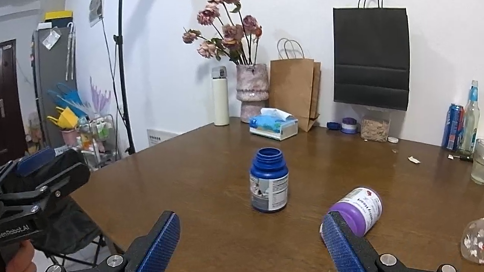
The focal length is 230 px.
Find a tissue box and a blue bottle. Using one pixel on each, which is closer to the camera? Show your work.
Tissue box: pixel (274, 123), depth ≈ 73.0 cm
Blue bottle: pixel (268, 169), depth ≈ 35.5 cm
Comparison: 35.5 < 73.0
Closer: blue bottle
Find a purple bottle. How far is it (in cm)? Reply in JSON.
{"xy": [360, 208], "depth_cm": 28.5}
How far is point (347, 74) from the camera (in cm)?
67.5
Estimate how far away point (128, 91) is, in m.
1.526
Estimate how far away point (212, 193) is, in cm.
44.7
